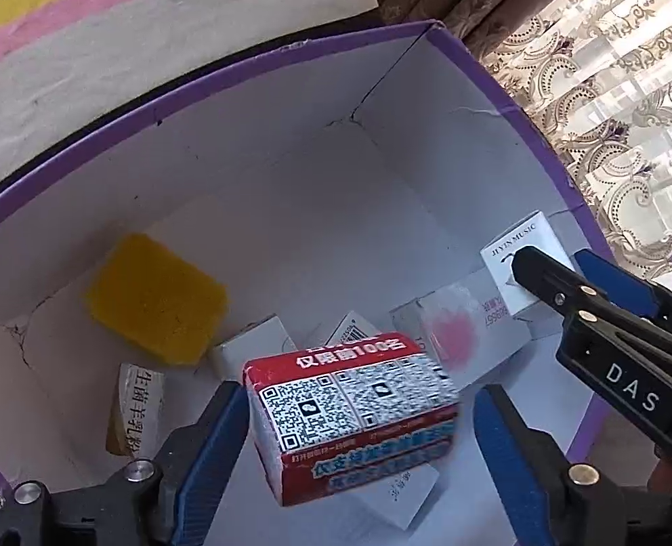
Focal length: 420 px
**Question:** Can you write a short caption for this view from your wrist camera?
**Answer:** A gripper holds a small printed box above an open container of assorted items.

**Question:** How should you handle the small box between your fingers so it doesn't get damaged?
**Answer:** Grip it just firmly enough to stop it slipping, without crushing its sides.

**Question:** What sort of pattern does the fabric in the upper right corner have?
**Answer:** Swirling paisley-like motifs

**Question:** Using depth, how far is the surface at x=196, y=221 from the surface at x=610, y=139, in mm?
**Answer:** 885

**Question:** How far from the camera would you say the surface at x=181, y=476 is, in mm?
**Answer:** 74

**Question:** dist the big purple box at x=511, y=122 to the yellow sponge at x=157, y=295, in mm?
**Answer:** 232

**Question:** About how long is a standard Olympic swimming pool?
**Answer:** A standard Olympic swimming pool is 50 metres long.

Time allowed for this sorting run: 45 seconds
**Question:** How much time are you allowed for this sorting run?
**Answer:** 45 seconds

